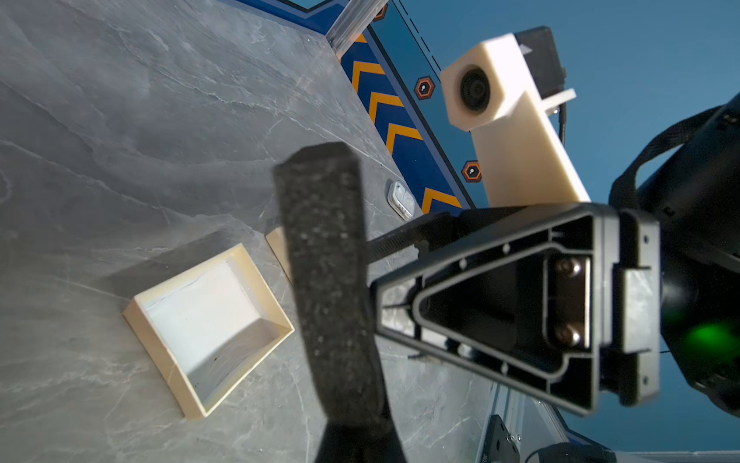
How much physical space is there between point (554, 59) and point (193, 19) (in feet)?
1.387

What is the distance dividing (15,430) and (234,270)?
144mm

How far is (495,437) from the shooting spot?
0.461m

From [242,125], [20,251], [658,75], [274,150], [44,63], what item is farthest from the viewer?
[658,75]

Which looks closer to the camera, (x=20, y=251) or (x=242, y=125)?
(x=20, y=251)

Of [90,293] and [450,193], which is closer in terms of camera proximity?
[90,293]

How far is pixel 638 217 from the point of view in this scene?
0.351 feet

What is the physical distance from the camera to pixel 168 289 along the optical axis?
210 mm

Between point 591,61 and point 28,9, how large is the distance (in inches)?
28.58

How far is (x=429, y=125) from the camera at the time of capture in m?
0.638

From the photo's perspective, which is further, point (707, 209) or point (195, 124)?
point (195, 124)

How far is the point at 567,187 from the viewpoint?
0.130 meters

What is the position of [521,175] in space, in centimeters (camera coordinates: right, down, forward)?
(7.3, -2.6, 14.3)

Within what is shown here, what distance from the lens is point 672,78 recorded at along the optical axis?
46.8 centimetres

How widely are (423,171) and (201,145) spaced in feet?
1.565

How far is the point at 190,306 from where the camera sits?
0.235 metres

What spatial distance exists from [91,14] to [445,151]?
568 mm

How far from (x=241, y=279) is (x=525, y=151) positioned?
0.241 m

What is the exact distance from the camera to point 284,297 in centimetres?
30.1

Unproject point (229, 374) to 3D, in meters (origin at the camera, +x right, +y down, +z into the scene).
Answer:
(-0.113, 0.106, 0.238)

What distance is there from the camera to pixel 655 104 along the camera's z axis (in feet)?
1.583

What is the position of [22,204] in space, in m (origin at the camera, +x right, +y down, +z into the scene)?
(-0.227, -0.017, 0.184)

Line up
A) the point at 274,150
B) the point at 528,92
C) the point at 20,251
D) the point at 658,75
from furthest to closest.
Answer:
1. the point at 658,75
2. the point at 274,150
3. the point at 20,251
4. the point at 528,92
